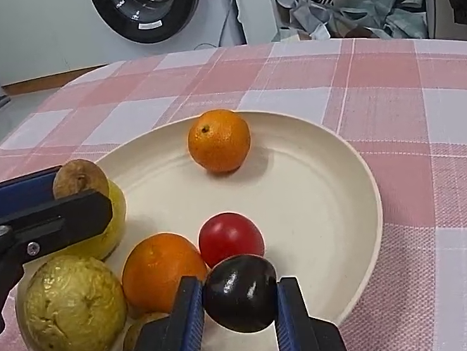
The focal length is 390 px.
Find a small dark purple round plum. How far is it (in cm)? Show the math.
Position in the image: (242, 291)
Opposite edges: (240, 255), (240, 332)
Apparent size = 332 - 255 = 77 px
True size: about 2.4 cm
Depth = focal length * true size / apparent size = 390 * 2.4 / 77 = 12.2 cm
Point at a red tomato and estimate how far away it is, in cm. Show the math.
Position in the image: (227, 234)
Opposite edges: (199, 244), (259, 230)
Apparent size = sqrt((259 - 199)^2 + (244 - 230)^2) = 62 px
True size: about 2.8 cm
Depth = focal length * true size / apparent size = 390 * 2.8 / 62 = 17.6 cm
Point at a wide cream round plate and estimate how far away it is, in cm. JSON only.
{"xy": [308, 191], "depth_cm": 21.4}
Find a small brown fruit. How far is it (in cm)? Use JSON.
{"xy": [80, 173], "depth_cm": 19.8}
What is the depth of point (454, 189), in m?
0.194
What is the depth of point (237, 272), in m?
0.117
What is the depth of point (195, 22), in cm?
131.3
